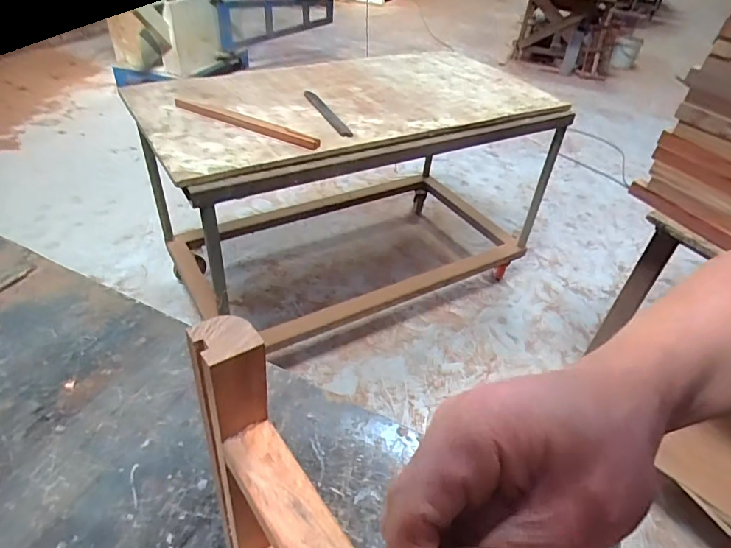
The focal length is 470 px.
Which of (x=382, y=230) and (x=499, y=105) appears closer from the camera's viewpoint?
(x=499, y=105)

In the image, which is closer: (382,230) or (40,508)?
(40,508)

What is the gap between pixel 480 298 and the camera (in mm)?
1762

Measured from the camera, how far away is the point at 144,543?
459mm

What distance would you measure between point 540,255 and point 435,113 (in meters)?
0.931

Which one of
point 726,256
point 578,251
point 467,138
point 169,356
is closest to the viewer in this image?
point 726,256

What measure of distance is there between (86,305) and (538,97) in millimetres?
1313

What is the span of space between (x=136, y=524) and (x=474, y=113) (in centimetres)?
121.0

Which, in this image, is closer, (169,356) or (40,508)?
(40,508)

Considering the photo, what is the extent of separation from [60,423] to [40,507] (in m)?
0.097

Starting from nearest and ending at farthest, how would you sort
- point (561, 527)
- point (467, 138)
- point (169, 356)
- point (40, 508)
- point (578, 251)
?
point (561, 527) < point (40, 508) < point (169, 356) < point (467, 138) < point (578, 251)

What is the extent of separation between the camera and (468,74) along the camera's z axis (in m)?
1.502

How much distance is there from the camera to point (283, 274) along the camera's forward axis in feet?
5.947

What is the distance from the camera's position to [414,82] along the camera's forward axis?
1446 mm

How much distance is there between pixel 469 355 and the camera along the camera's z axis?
1.575 metres

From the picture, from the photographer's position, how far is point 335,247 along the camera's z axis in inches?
76.75

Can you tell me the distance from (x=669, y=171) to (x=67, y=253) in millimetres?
1906

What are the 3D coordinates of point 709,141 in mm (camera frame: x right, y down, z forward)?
(620, -239, 852)

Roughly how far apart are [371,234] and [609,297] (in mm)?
975

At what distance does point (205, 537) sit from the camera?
1.537 feet

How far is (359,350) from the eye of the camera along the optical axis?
1556mm

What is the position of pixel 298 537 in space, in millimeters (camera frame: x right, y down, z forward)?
(-33, 130, 233)

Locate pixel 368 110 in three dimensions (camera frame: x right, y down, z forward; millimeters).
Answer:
(7, -437, 1260)
